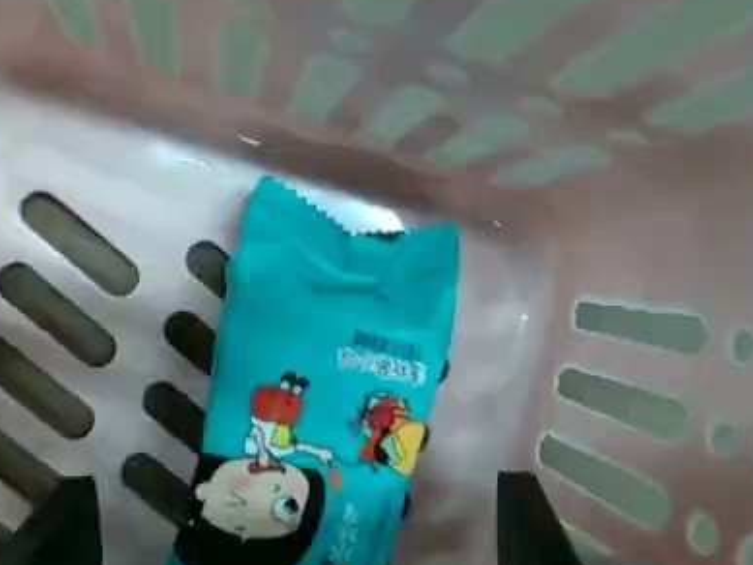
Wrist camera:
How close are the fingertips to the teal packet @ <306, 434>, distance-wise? 12 millimeters
